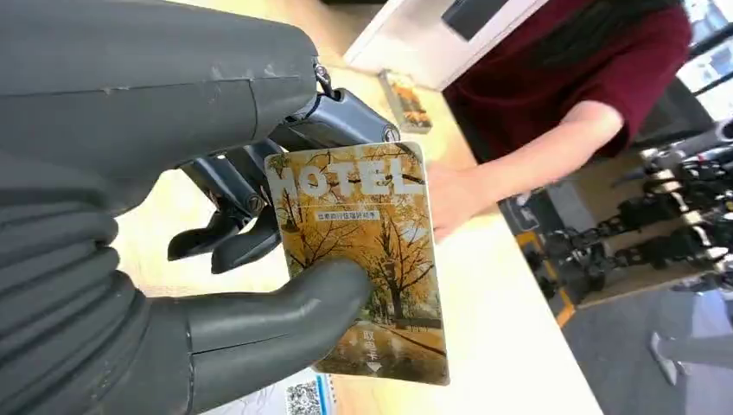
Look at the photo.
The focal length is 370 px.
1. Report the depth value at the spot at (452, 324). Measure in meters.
0.33 meters
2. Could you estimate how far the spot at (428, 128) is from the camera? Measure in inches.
18 inches
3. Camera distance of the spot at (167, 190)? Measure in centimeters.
22 centimeters
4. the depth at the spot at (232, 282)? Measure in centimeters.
22 centimeters
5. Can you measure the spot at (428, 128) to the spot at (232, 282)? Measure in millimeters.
312 millimeters
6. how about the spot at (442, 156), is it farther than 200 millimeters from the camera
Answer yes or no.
yes
